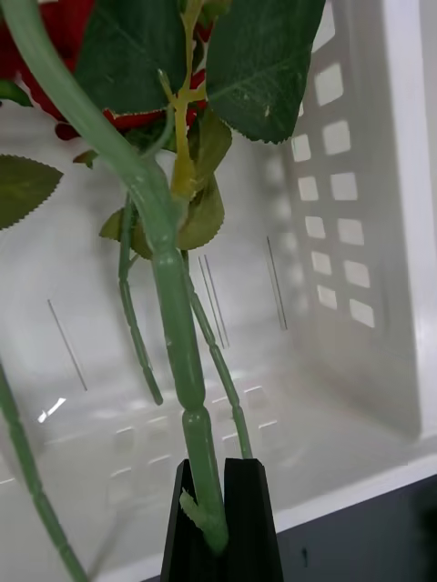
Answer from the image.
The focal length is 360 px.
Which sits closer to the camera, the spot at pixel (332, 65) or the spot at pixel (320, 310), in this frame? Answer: the spot at pixel (332, 65)
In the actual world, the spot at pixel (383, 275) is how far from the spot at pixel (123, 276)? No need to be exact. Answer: 0.16 meters
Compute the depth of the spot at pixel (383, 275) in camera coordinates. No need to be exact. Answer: 0.18 meters
